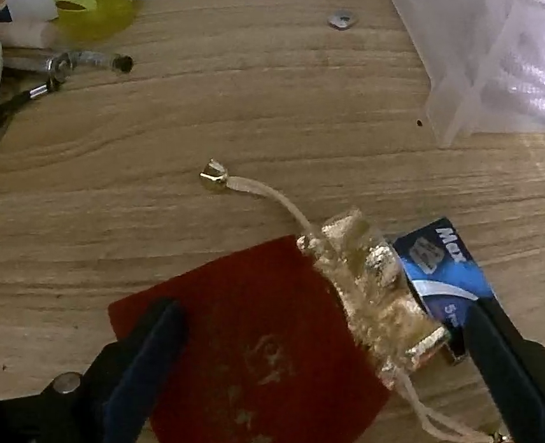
From where the camera sits, does the spot at column 145, row 0 lie nearer than the spot at column 403, row 96? -> No
The spot at column 67, row 160 is how far from the camera, in inches? -> About 6.0 inches
Please verify whether the lens is less than 10 inches from the spot at column 74, row 53. -> Yes
What's the z-distance of the spot at column 191, row 372 from the camera, in inches? -> About 4.5 inches
how far away is the spot at column 9, row 330 from the camera in this shot
(in inches) -> About 4.7 inches
Compute the depth of the spot at column 183, row 433 in camera coordinates. (in inches) -> About 4.2 inches
Calculate the distance from the spot at column 403, row 96 to the spot at column 145, row 0. (in inches) -> About 6.6 inches
